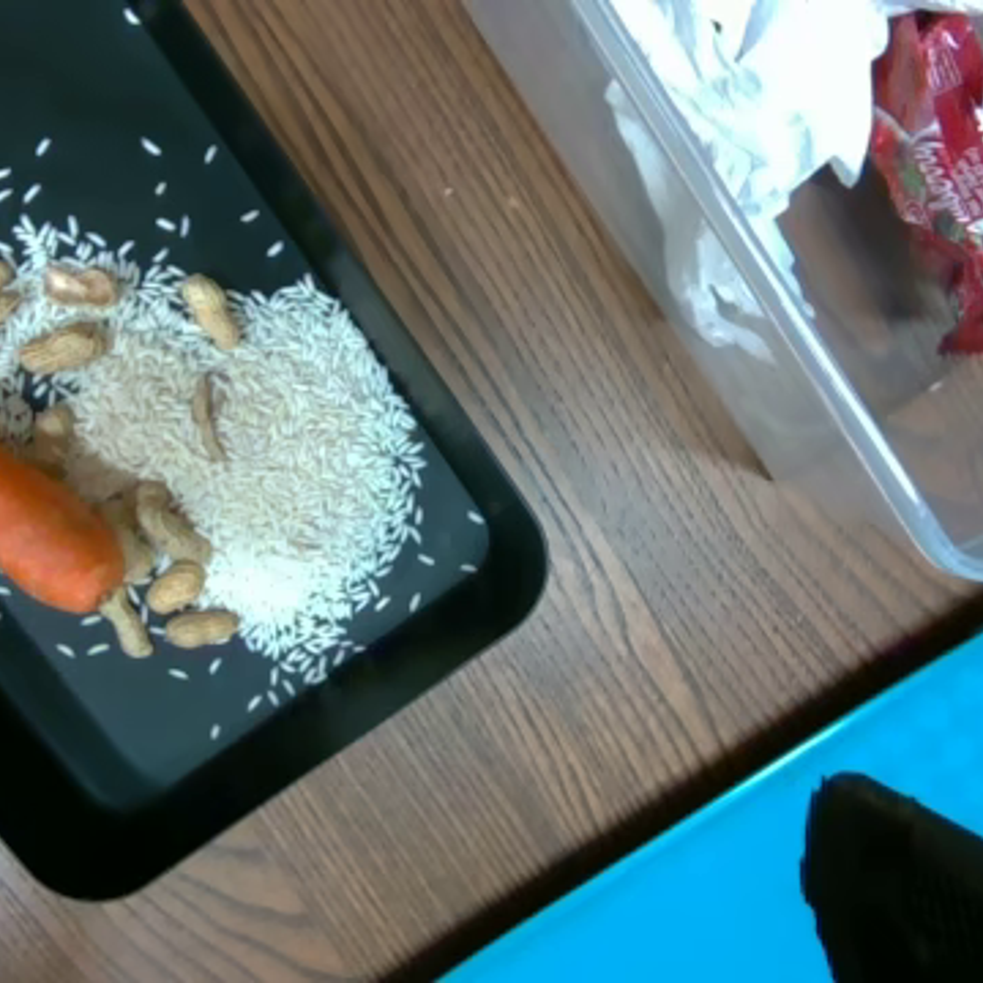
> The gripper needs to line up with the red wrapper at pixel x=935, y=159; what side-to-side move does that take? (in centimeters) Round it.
Just about 16cm right.
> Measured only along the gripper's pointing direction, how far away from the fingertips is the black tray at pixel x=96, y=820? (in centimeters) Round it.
15cm from the fingertips.
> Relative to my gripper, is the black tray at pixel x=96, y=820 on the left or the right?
Confirmed: left.
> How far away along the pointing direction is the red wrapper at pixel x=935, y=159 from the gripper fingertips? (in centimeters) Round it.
The red wrapper at pixel x=935, y=159: 20cm.
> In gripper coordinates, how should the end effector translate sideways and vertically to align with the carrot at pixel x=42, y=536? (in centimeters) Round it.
Move the gripper 10cm left and 5cm down.
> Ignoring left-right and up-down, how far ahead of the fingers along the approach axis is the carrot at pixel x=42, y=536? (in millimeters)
Approximately 159mm.
